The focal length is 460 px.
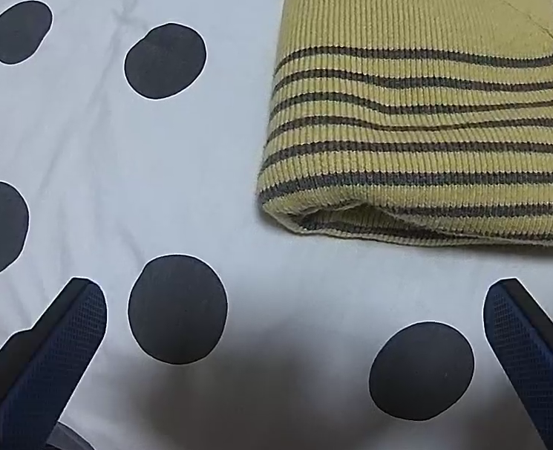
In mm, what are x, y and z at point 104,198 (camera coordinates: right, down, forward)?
(-107, -14, 271)

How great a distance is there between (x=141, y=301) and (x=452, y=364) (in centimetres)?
17.9

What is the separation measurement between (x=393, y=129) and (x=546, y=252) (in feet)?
0.416

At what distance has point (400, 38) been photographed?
0.229 metres

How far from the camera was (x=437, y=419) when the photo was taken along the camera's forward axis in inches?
9.32

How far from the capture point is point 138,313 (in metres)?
0.254

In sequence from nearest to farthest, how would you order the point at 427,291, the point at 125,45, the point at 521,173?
the point at 521,173
the point at 427,291
the point at 125,45

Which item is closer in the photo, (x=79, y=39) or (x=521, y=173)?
(x=521, y=173)

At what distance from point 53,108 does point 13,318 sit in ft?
0.487

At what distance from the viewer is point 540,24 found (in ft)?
0.735

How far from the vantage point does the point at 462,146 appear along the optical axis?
20.8 cm

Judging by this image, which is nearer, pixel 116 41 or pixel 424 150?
pixel 424 150

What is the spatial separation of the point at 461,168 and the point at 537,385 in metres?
0.141

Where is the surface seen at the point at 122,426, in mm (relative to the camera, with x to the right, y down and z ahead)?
(-93, 126, 250)

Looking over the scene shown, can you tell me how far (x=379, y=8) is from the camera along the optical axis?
0.235 metres

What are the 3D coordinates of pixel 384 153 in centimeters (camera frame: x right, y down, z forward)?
(5.1, -3.3, 20.9)

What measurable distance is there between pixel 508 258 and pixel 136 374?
0.737 ft

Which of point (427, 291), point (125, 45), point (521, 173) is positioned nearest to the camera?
point (521, 173)

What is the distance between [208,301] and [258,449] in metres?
0.093

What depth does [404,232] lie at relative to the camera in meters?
0.245

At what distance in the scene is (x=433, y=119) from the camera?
0.719 feet

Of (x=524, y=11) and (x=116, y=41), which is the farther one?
(x=116, y=41)

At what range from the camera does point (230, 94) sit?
0.288 meters
